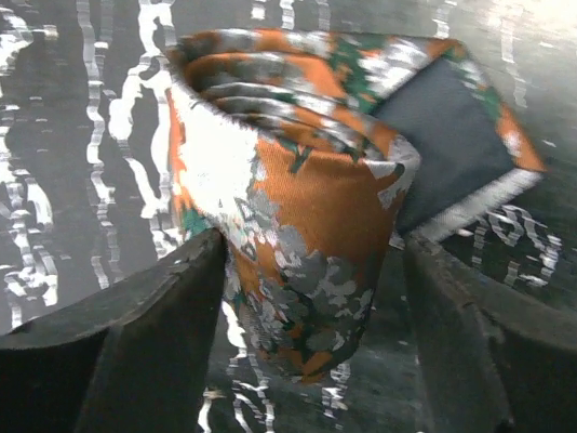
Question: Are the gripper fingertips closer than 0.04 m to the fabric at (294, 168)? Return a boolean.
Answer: false

